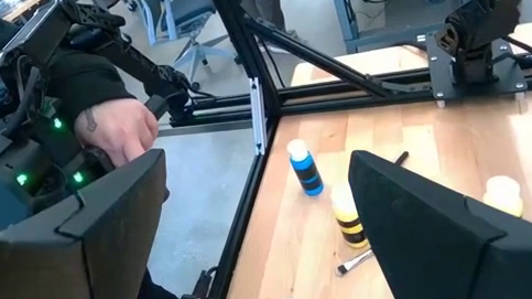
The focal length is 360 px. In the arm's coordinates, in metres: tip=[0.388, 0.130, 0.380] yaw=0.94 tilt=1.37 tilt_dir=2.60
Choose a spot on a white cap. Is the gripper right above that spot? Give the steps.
White cap: at (299, 151)
Spot straight below the gripper: below the image
Gap right in the image ≈ -0.027 m
Gap up in the image ≈ 0.328 m
Image right, in the arm's axes = (cos(yaw), sin(yaw)) = (cos(0.94), sin(0.94)) = (0.590, 0.808)
Image up, in the arm's axes = (-sin(yaw), cos(yaw)) = (-0.808, 0.590)
Move = gap right * image right + gap up * image up = -0.027 * (0.590, 0.808) + 0.328 * (-0.808, 0.590) = (-0.281, 0.172) m
Target = tip + move = (0.388, 0.130) + (-0.281, 0.172) = (0.107, 0.302) m
Length of the move = sqrt((-0.281)^2 + 0.172^2) = 0.329 m
Lined up (within 0.02 m)? 0.329 >= 0.02, so no
